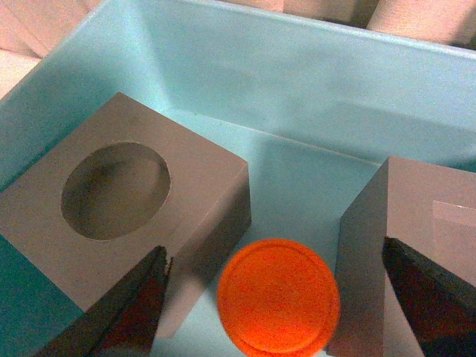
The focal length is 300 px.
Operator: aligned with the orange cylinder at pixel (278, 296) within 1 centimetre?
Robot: nope
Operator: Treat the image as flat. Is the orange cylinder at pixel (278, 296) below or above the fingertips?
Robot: below
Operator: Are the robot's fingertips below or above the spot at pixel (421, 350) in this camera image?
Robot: above
